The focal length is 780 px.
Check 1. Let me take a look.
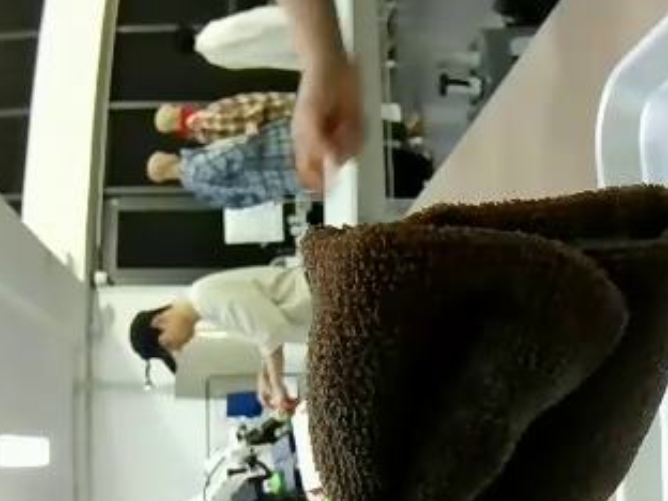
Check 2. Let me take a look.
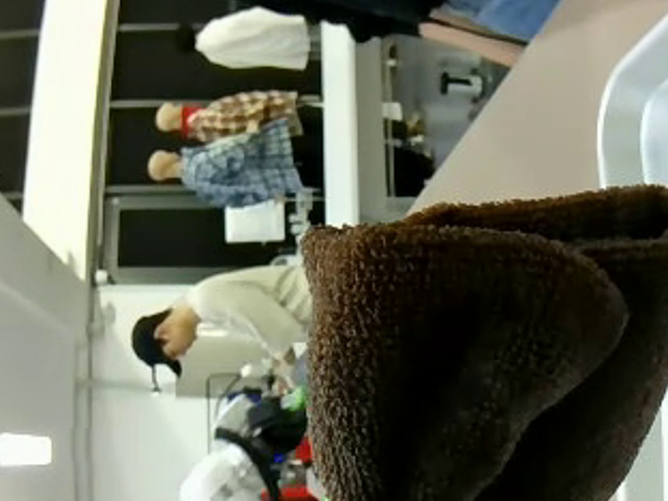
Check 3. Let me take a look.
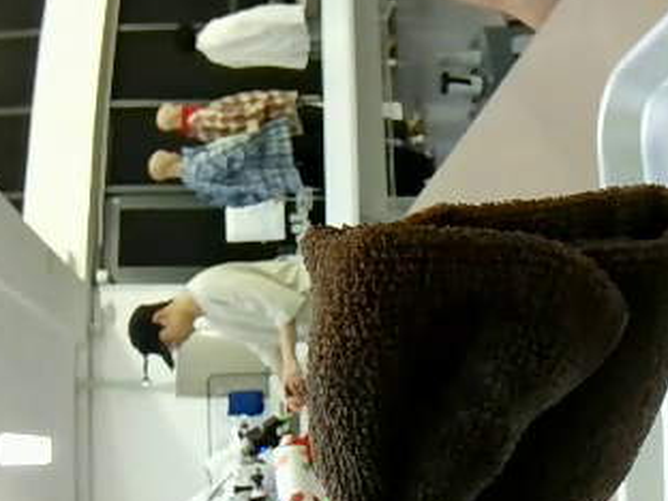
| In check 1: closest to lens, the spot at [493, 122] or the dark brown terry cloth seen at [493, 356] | the dark brown terry cloth seen at [493, 356] |
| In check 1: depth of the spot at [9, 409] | 434.5 centimeters |
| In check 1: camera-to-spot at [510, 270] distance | 11.0 centimeters |
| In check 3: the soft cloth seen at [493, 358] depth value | 11.0 centimeters |
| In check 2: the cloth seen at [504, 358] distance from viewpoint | 10.8 centimeters |
